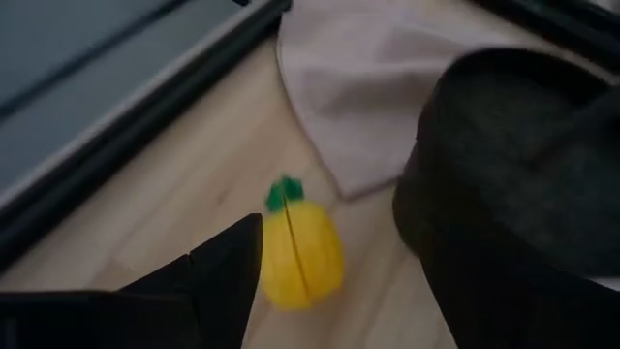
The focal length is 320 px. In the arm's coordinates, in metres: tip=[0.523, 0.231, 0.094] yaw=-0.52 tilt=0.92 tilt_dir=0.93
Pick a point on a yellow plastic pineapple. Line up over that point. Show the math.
Yellow plastic pineapple: at (302, 269)
Spot straight below the gripper: (318, 271)
Error right in the picture ~ -0.008 m
Error up in the picture ~ 0.000 m
Picture right, in the arm's axes = (cos(yaw), sin(yaw)) = (cos(-0.52), sin(-0.52)) = (0.868, -0.497)
Picture up, in the arm's axes = (-sin(yaw), cos(yaw)) = (0.497, 0.868)
Move = error right * picture right + error up * picture up = -0.008 * (0.868, -0.497) + 0.000 * (0.497, 0.868) = (-0.007, 0.004) m
Goal = tip + move = (0.523, 0.231) + (-0.007, 0.004) = (0.516, 0.235) m
Distance to move = sqrt((-0.007)**2 + 0.004**2) = 0.008 m
Lined up before the move (within 0.02 m)? 0.008 < 0.02, so yes
